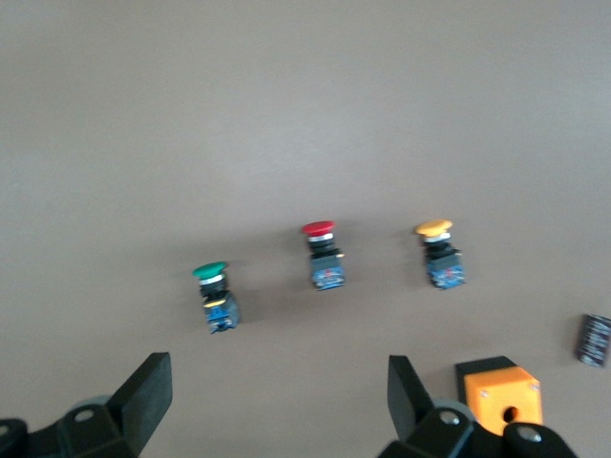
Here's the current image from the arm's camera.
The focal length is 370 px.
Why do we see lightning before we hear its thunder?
Light travels far faster through air than sound does, so the flash reaches us first.
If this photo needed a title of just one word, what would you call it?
Buttons
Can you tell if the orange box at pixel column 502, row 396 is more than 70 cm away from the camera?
no
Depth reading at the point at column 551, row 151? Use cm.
about 45.6 cm
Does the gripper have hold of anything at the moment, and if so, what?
No, nothing appears to be held.
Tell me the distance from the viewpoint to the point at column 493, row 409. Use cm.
about 42.8 cm
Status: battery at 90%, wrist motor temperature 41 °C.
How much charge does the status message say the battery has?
The battery is at 90%.
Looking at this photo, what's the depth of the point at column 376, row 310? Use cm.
about 47.3 cm
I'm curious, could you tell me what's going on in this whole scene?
Three button-like parts with green, red and yellow tops lie on a plain grey surface. An orange and black box-shaped object and a small dark cylinder are at the lower right. Two black gripper fingers reach in from the bottom edge.
